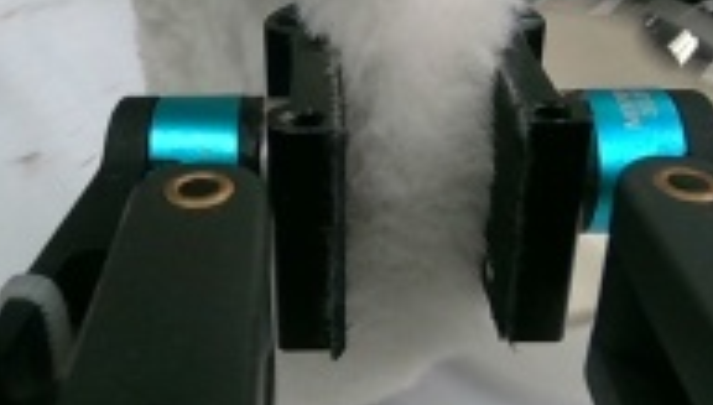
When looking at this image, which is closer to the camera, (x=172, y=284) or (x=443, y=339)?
(x=172, y=284)

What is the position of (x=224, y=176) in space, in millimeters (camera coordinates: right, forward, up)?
(-13, 78, 3)

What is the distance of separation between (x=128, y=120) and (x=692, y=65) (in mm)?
205

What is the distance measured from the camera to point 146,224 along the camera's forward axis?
0.071m

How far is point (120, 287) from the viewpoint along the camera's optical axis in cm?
6.4

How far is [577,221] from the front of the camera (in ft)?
0.294

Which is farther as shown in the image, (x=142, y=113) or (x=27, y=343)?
(x=142, y=113)

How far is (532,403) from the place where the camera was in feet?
0.856

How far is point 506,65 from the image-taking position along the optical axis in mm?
98

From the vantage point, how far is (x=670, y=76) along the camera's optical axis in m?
0.254

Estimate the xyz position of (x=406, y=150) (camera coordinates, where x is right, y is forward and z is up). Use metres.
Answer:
(0.006, 0.101, 0.007)

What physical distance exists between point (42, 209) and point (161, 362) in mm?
280

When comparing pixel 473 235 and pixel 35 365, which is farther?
pixel 473 235

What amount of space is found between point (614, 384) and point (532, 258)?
16mm

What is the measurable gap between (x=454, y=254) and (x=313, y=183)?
28mm

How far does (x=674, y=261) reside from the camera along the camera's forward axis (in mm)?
67

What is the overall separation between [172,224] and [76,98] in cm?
32.0

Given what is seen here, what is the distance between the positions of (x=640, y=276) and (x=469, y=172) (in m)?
0.033

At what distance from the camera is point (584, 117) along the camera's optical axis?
8.6 centimetres

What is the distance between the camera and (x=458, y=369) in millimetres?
268

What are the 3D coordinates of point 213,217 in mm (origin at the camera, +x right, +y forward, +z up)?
(-13, 72, -1)

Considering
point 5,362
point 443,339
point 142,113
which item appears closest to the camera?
point 5,362

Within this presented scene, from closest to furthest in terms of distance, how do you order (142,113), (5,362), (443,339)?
(5,362), (142,113), (443,339)
